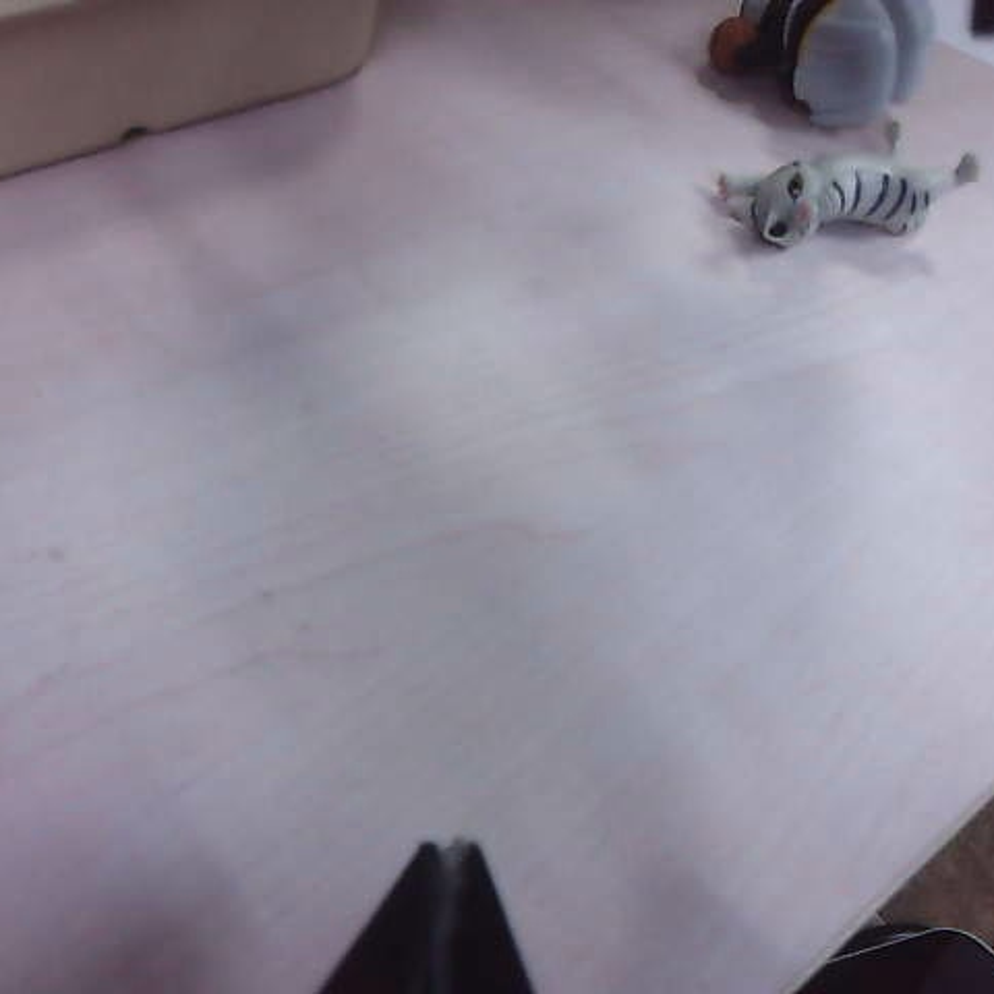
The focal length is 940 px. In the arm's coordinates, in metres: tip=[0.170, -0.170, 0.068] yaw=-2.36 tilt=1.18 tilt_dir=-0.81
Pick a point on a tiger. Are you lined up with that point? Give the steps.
Tiger: at (839, 197)
Going straight down, the gripper lands at: (452, 990)
Error right in the picture ≈ 0.081 m
Error up in the picture ≈ 0.174 m
Picture right, in the arm's axes = (cos(yaw), sin(yaw)) = (cos(-2.36), sin(-2.36)) = (-0.710, -0.704)
Picture up, in the arm's axes = (-sin(yaw), cos(yaw)) = (0.704, -0.710)
Move = error right × picture right + error up × picture up = 0.081 × (-0.710, -0.704) + 0.174 × (0.704, -0.710) = (0.065, -0.181) m
Goal = tip + move = (0.170, -0.170) + (0.065, -0.181) = (0.235, -0.351) m
Length of the move = √(0.065² + (-0.181)²) = 0.192 m
Lined up (within 0.02 m)? 0.192 ≥ 0.02, so no
